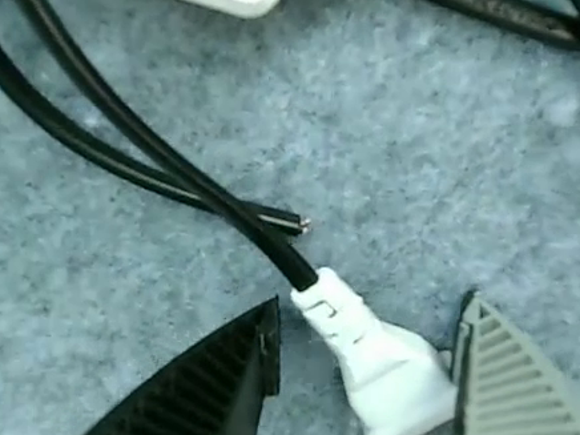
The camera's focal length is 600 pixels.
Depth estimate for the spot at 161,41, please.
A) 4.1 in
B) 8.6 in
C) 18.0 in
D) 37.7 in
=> A
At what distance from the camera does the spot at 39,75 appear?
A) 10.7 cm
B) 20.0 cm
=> A
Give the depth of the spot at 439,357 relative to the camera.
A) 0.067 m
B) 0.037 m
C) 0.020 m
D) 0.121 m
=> D
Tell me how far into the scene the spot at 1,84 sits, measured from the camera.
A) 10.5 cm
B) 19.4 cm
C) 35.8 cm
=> A
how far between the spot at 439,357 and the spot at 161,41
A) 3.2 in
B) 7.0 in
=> A
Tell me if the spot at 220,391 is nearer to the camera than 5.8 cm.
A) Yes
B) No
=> B
